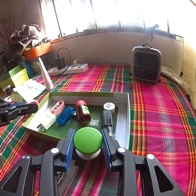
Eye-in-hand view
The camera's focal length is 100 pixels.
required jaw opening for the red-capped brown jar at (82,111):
3.0cm
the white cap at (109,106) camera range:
22.5cm
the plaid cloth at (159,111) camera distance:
20.6cm
